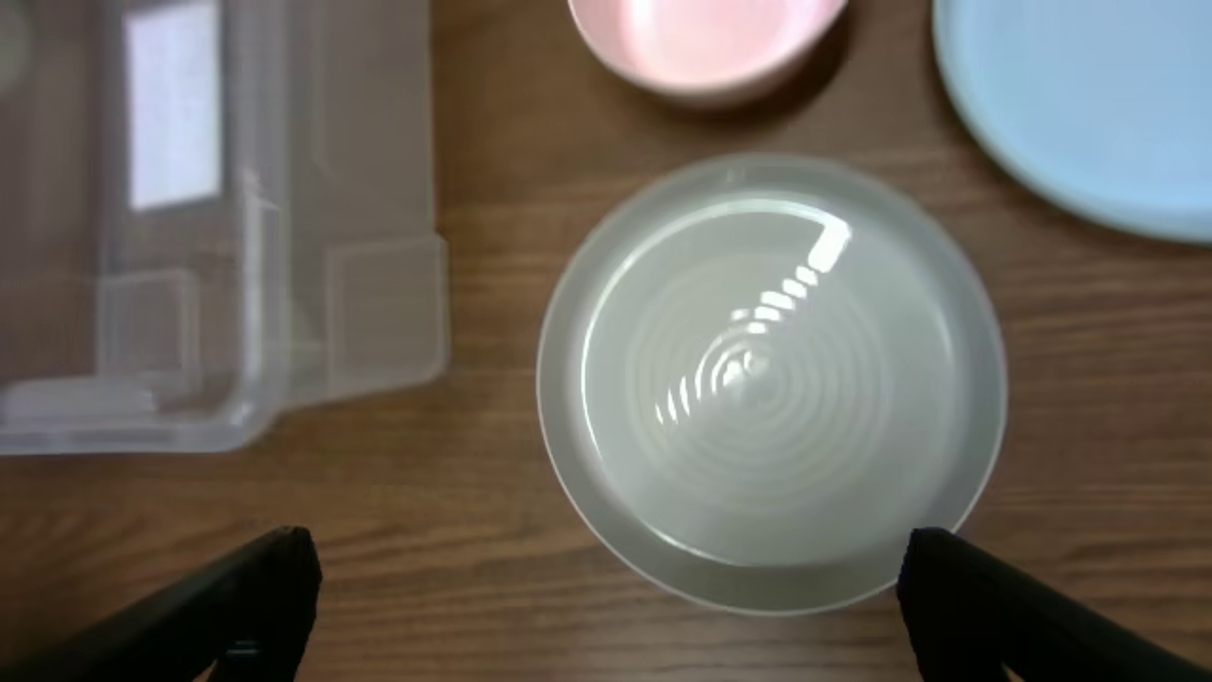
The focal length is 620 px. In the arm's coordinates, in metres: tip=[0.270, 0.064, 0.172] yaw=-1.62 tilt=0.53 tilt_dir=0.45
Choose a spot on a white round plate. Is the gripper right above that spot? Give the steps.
White round plate: at (771, 366)
Spot straight below the gripper: (713, 431)
Offset right in the picture ≈ 0.025 m
Offset up in the picture ≈ 0.028 m
Picture right, in the arm's axes = (cos(yaw), sin(yaw)) = (cos(-1.62), sin(-1.62)) = (-0.049, -0.999)
Picture up, in the arm's axes = (-sin(yaw), cos(yaw)) = (0.999, -0.049)
Move = offset right × picture right + offset up × picture up = 0.025 × (-0.049, -0.999) + 0.028 × (0.999, -0.049) = (0.027, -0.026) m
New position = tip + move = (0.270, 0.064) + (0.027, -0.026) = (0.297, 0.038) m
Distance to move = √(0.027² + (-0.026)²) = 0.037 m
Lined up (within 0.02 m)? 0.037 ≥ 0.02, so no
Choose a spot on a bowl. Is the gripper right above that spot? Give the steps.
Bowl: at (709, 53)
Spot straight below the gripper: (713, 431)
Offset right in the picture ≈ -0.002 m
Offset up in the picture ≈ 0.171 m
Picture right, in the arm's axes = (cos(yaw), sin(yaw)) = (cos(-1.62), sin(-1.62)) = (-0.049, -0.999)
Picture up, in the arm's axes = (-sin(yaw), cos(yaw)) = (0.999, -0.049)
Move = offset right × picture right + offset up × picture up = -0.002 × (-0.049, -0.999) + 0.171 × (0.999, -0.049) = (0.171, -0.006) m
New position = tip + move = (0.270, 0.064) + (0.171, -0.006) = (0.441, 0.058) m
Distance to move = √(0.171² + (-0.006)²) = 0.171 m
Lined up (within 0.02 m)? 0.171 ≥ 0.02, so no
